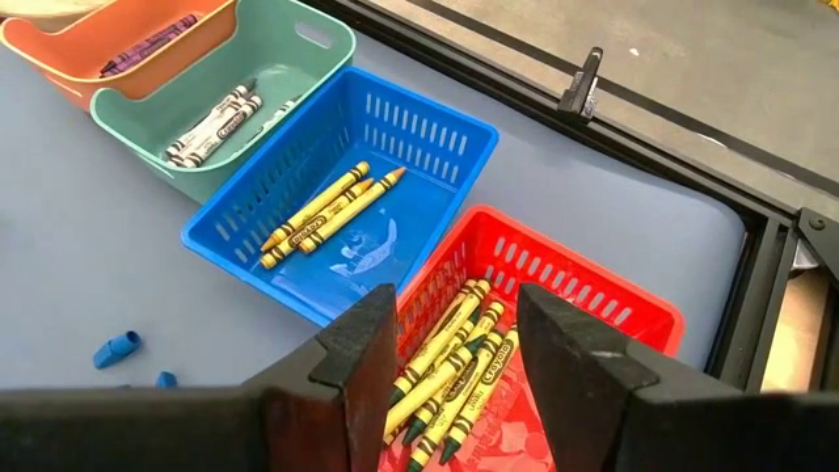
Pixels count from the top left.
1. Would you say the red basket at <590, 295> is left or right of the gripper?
Right
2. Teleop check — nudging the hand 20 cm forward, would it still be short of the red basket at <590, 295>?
No
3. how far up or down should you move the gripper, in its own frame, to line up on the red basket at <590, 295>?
Down 4.9 cm
